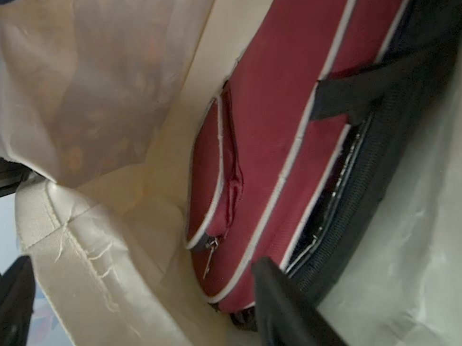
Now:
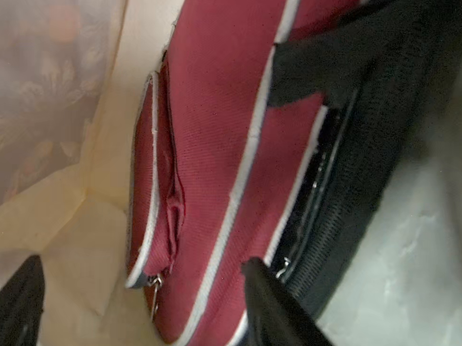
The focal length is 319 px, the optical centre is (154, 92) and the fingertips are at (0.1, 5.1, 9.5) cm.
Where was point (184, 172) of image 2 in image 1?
[244, 162]
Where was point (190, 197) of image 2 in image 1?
[247, 180]
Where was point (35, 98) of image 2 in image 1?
[127, 103]
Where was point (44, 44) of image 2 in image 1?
[139, 63]
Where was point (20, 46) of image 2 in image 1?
[125, 63]
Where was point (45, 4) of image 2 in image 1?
[144, 35]
